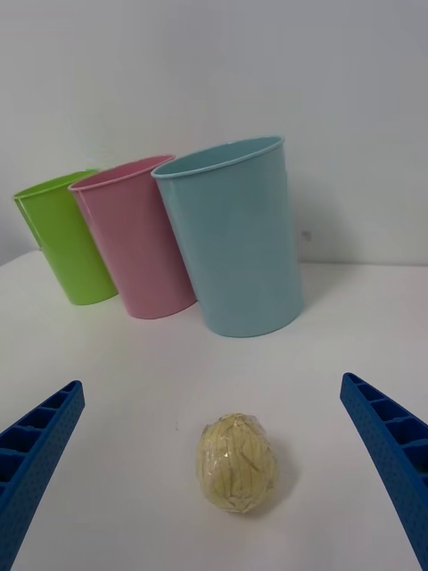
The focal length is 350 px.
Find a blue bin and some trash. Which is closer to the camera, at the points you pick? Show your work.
Blue bin: pixel (236, 236), depth ≈ 38.9 cm
Trash: pixel (236, 462), depth ≈ 25.0 cm
Comparison: 25.0 < 38.9
Closer to the camera: trash
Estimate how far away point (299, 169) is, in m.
0.518
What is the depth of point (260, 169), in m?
0.358
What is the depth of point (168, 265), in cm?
52.2
